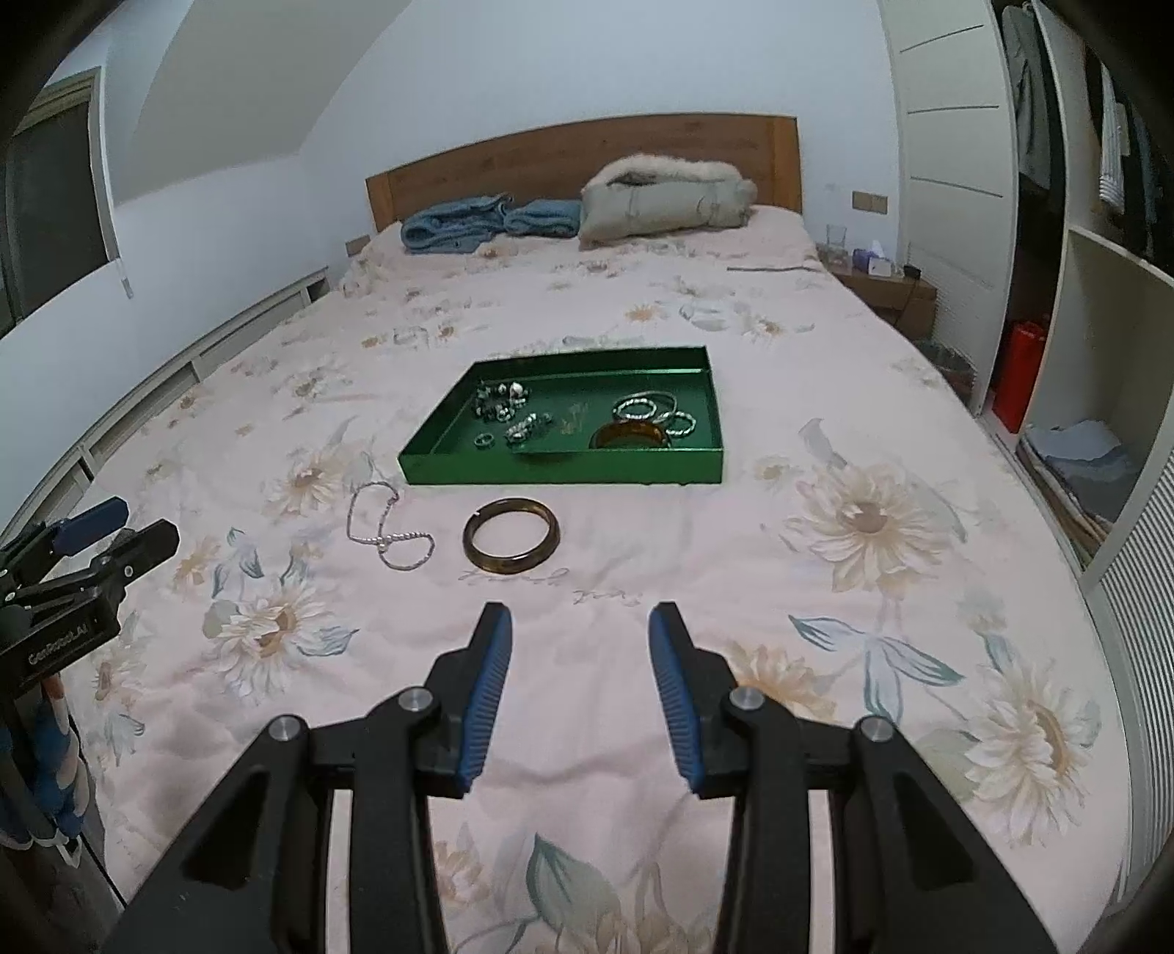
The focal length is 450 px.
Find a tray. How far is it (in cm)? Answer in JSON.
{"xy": [577, 385], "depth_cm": 53.3}
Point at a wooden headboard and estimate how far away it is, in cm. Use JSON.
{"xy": [540, 164], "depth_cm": 143.8}
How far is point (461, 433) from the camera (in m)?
0.487
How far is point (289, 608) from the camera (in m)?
0.312
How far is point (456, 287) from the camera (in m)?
1.110
